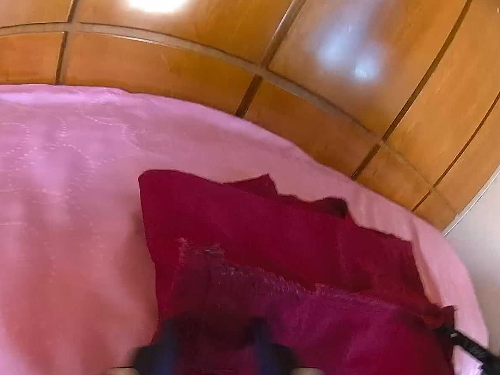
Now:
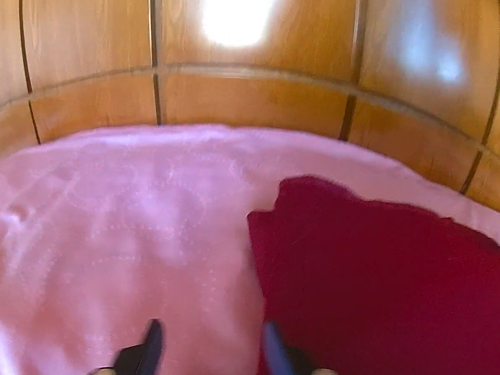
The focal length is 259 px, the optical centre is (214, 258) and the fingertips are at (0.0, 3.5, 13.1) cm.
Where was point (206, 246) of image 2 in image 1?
[93, 211]
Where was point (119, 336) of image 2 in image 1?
[10, 311]
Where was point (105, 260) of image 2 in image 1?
out of view
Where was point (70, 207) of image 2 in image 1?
out of view
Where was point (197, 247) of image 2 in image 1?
[84, 211]
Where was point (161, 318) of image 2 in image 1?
[51, 288]
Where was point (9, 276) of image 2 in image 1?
out of view
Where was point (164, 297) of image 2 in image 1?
[52, 265]
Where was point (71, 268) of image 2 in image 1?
out of view
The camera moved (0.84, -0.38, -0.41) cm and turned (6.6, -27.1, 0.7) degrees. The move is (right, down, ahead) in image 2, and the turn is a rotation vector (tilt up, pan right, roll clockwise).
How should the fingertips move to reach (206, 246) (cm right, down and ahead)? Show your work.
Same point in image 1: (93, 211)
Lens distortion: too large to triangulate
Estimated depth: about 24.5 cm
Right of the camera = (x - centre x) * depth / focal length = (206 - 214) * 24.5 / 259 = -0.8 cm
Down from the camera = (y - centre y) * depth / focal length = (246 - 258) * 24.5 / 259 = -1.1 cm
From the fingertips = (right, down, depth) - fingertips = (-0.8, -1.1, 24.5) - (0.0, 3.5, 13.1) = (-0.8, -4.6, 11.4) cm
If I closed now, would that point be between the fingertips? no
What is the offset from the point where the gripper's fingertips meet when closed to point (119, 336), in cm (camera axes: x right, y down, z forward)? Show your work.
Same point in image 1: (10, 311)
Lens distortion: too large to triangulate
Estimated depth: about 17.8 cm
Right of the camera: about -7.1 cm
Down from the camera: about 5.8 cm
From the fingertips = (right, down, depth) - fingertips = (-7.1, 5.8, 17.8) - (0.0, 3.5, 13.1) = (-7.1, 2.3, 4.7) cm
If I closed now, would that point be between the fingertips? no
